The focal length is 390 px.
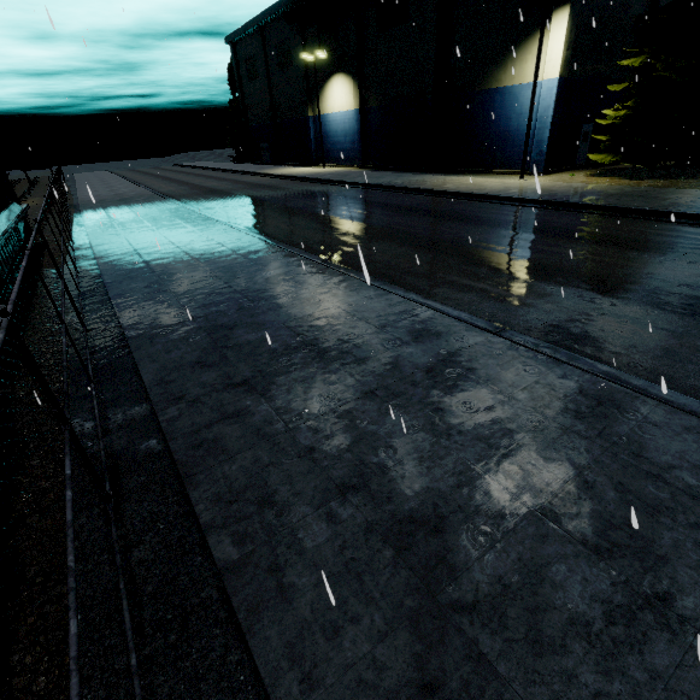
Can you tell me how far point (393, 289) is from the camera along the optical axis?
841 centimetres

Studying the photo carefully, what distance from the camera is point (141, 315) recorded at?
8.18 m

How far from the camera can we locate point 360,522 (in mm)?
3437

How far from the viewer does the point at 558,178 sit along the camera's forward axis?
23.3 metres

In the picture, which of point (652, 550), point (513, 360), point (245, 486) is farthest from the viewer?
point (513, 360)

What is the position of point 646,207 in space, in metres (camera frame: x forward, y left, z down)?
(13.87, -10.65, -5.10)

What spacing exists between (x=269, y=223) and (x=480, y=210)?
370 inches

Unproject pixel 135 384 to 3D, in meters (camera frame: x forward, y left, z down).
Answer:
(6.08, 3.37, 0.55)

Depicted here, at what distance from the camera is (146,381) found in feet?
19.1

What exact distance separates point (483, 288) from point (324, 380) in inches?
203

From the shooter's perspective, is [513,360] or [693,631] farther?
[513,360]

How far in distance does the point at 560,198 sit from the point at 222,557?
18.9 meters

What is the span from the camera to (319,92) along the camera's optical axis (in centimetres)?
4272

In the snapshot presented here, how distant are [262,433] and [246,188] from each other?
30.7 metres

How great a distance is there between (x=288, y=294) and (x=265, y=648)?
6.92 m

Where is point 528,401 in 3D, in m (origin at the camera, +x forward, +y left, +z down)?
(4.76, -2.21, 0.65)

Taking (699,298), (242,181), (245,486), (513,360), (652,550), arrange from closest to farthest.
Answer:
(652,550) < (245,486) < (513,360) < (699,298) < (242,181)

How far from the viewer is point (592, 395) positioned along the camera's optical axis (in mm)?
4780

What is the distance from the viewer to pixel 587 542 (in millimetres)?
3117

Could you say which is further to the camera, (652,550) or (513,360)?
(513,360)

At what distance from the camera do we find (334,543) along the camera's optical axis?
327cm

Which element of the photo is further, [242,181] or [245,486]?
[242,181]

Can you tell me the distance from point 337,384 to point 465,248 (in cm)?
830
